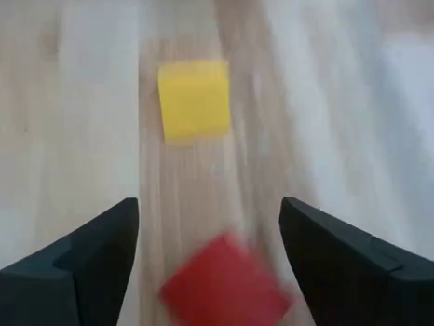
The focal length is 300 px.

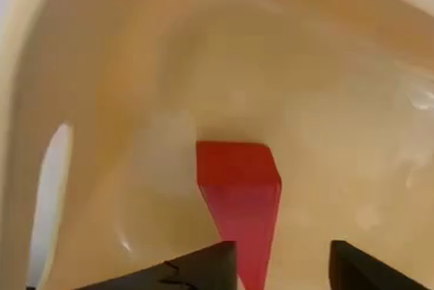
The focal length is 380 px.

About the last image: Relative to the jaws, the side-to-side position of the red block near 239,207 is 0.013 metres left.
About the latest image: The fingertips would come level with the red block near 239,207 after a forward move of 0.013 metres.
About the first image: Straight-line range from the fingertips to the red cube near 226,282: 0.025 metres.
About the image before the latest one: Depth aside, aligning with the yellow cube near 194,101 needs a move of 0.006 metres left and 0.034 metres up.
